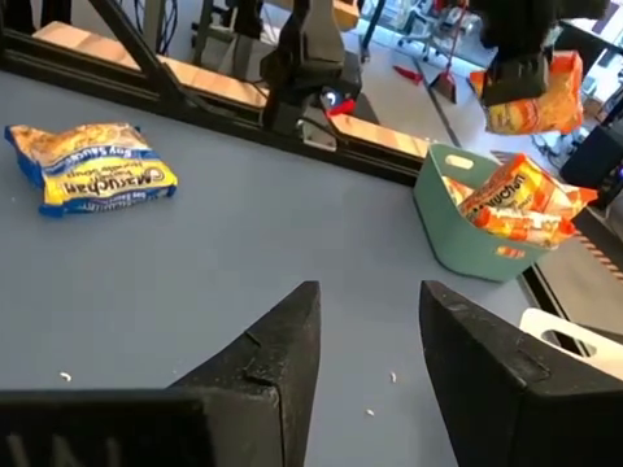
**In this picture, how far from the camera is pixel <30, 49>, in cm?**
About 54.9 centimeters

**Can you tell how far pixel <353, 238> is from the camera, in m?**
About 0.508 meters

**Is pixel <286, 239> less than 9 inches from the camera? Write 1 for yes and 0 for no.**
0

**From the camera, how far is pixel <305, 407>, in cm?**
About 8.2 centimeters

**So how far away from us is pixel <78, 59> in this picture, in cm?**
About 56.4 centimeters

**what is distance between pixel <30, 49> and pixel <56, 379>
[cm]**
About 45.5 centimeters

